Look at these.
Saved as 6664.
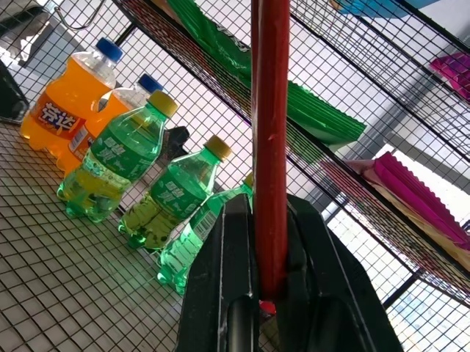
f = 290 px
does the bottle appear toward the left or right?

left

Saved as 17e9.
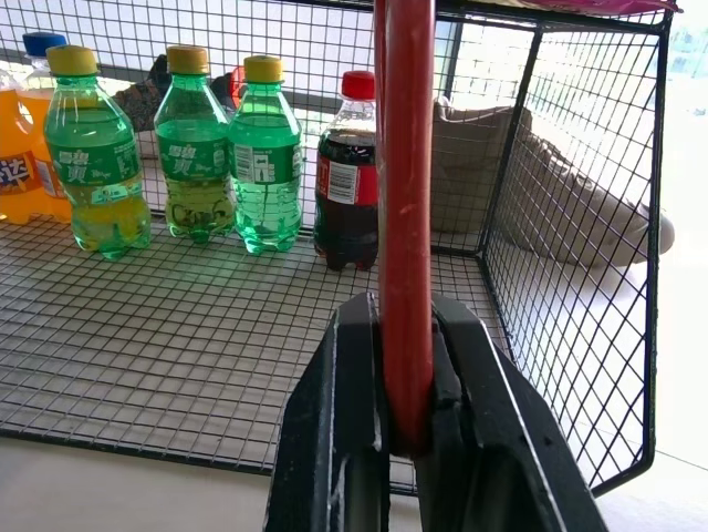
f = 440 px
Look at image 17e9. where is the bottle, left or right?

left

